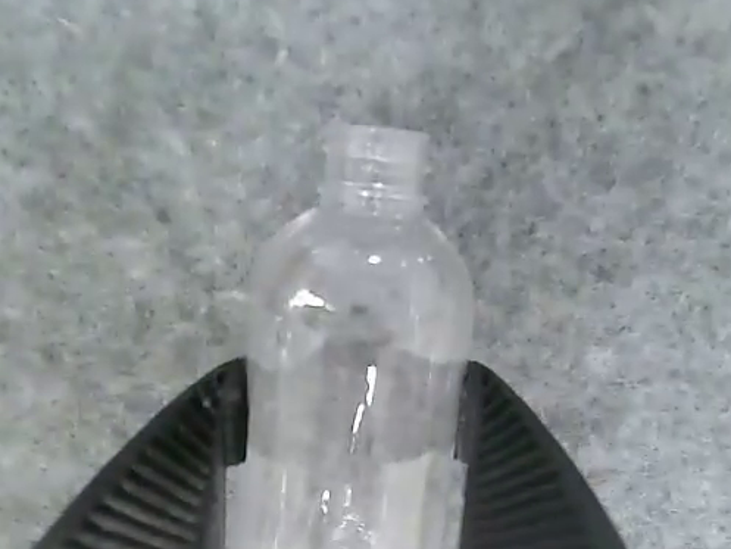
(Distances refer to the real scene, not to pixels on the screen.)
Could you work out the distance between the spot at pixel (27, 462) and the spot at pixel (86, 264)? About 4.7 centimeters.
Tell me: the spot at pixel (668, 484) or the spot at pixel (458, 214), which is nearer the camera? The spot at pixel (458, 214).
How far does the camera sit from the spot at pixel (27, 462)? The depth is 14.6 centimeters.
